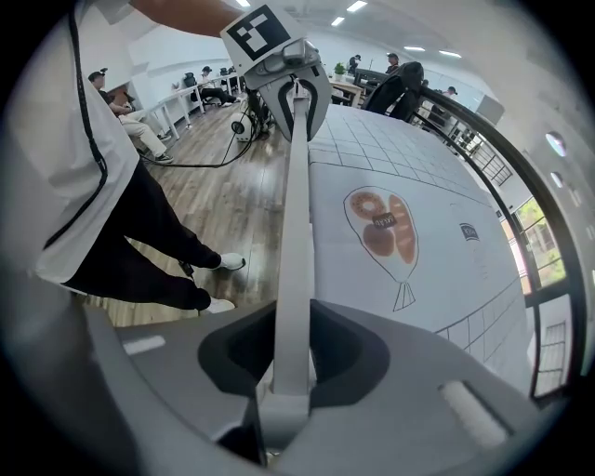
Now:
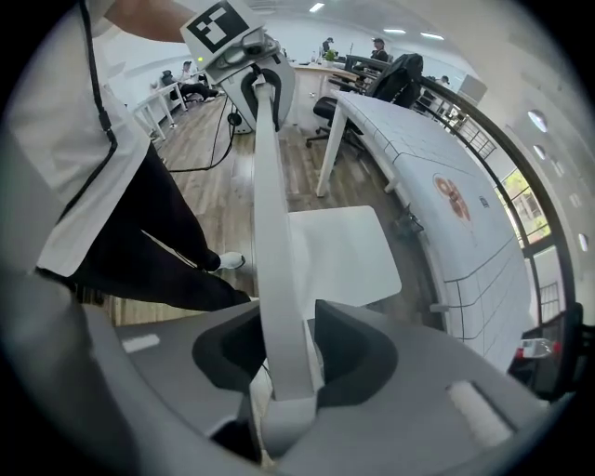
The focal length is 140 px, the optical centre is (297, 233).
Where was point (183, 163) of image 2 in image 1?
[188, 163]
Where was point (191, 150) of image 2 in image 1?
[199, 152]
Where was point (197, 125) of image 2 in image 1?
[209, 128]
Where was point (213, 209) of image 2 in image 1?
[200, 211]
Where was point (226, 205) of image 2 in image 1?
[212, 209]
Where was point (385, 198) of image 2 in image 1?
hidden
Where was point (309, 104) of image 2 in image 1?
hidden
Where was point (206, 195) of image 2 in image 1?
[199, 197]
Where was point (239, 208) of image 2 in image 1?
[222, 213]
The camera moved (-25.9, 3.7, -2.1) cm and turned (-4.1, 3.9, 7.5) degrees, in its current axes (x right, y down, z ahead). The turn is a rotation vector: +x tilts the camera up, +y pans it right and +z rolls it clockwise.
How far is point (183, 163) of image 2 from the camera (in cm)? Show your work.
In image 1: (188, 163)
Lens distortion: too large to triangulate
Depth by eye ≈ 127.5 cm
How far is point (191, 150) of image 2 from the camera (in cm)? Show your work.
In image 1: (199, 152)
Lens distortion: too large to triangulate
Depth by eye ≈ 138.0 cm
